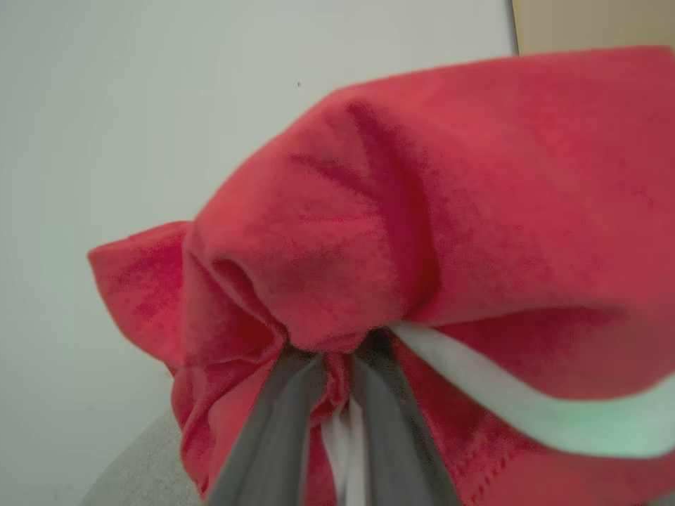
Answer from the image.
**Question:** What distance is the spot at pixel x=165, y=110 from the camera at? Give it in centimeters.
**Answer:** 44.2

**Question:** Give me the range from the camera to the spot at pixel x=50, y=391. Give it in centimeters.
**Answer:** 38.2

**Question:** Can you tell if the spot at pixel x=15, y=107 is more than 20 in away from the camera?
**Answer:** no

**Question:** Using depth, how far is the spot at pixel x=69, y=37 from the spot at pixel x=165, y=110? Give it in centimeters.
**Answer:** 11.3

